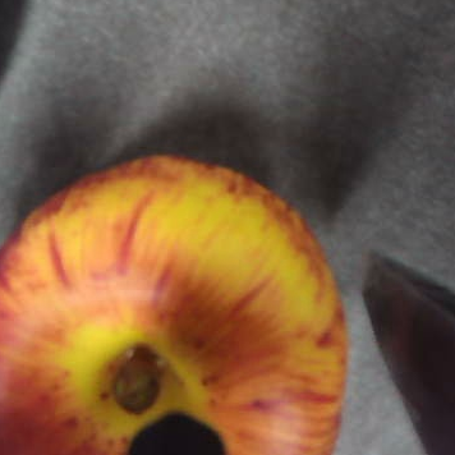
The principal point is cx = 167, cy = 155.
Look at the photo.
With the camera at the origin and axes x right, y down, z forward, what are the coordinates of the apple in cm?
(0.0, 2.0, 8.5)

